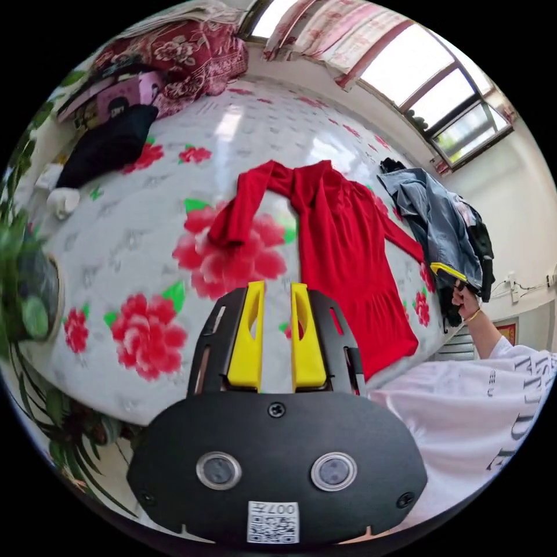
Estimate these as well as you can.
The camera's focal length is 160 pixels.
1. what's the real distance the flower-printed bed cover at (191,174) to the surface at (340,194)
about 40.2 cm
2. what's the real distance the red long sleeve at (343,255) to the surface at (279,140)
about 44.9 cm
3. what's the real distance the surface at (415,328) to the surface at (152,329)
about 69.0 cm
4. what's the real distance the surface at (271,149) to the surface at (146,305)
about 51.5 cm
5. Can you tell how far the red long sleeve at (343,255) is from the camera?
about 36.4 cm
6. What's the depth to the flower-printed bed cover at (191,174)?
about 28.5 cm
7. Compared with the surface at (340,194), is the surface at (146,305) farther from the camera? Write 1 for yes and 0 for no.
0
8. The surface at (152,329) vs the surface at (271,149): is the first one farther from the camera? Write 1 for yes and 0 for no.
0
